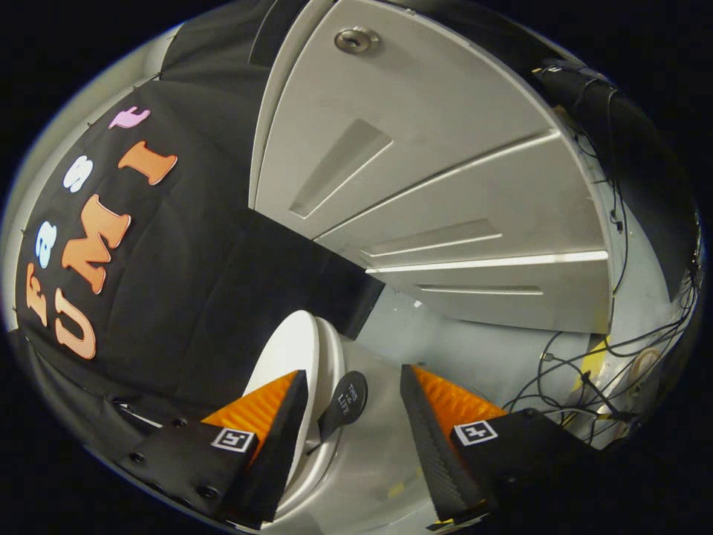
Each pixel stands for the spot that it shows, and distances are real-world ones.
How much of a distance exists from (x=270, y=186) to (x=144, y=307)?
3.049 feet

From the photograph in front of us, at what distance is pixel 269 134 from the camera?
0.16m

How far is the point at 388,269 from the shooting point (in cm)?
44.0

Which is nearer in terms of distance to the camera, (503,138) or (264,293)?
(503,138)

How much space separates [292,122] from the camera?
0.444 ft

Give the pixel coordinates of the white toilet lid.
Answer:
(291, 348)

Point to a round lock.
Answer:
(356, 40)

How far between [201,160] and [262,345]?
96.3 cm

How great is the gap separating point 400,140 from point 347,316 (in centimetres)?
109.6

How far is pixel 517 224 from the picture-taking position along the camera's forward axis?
15.2 cm

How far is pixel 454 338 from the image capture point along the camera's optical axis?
709mm

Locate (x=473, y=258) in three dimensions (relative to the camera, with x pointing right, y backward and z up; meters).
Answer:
(0.130, -0.249, 0.012)

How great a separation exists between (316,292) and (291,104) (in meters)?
1.00

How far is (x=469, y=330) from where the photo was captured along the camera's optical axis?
676 millimetres

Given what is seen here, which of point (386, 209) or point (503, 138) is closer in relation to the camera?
point (503, 138)

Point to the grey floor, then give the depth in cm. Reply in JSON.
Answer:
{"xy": [464, 349], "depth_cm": 65.9}

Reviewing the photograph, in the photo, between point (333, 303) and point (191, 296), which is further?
point (333, 303)

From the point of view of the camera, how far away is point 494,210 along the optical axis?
0.15 m

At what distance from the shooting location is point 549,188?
0.327 ft

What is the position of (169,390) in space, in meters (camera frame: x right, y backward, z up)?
(-0.908, -0.765, -0.672)
